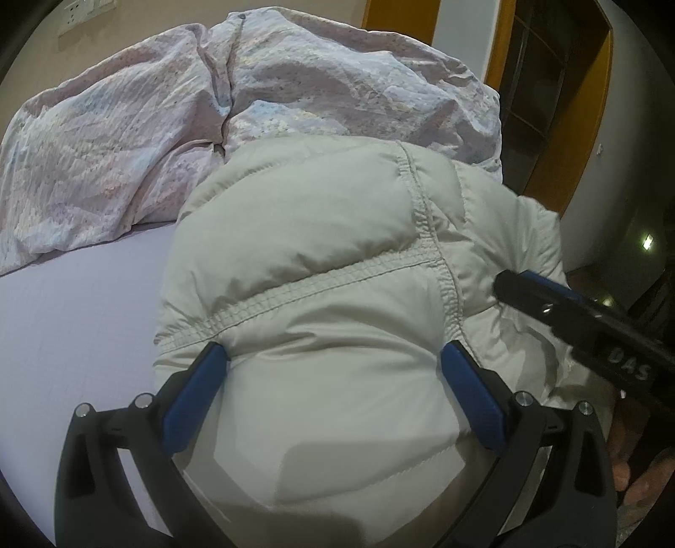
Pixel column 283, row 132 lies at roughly 31.5 cm from the camera.
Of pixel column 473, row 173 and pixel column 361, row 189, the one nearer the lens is pixel column 361, row 189.
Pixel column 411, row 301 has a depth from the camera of 10.8 cm.
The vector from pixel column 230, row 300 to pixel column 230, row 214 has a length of 4.4 cm.
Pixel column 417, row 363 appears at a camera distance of 10.3 cm.
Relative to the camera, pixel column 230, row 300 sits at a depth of 10.8 cm.
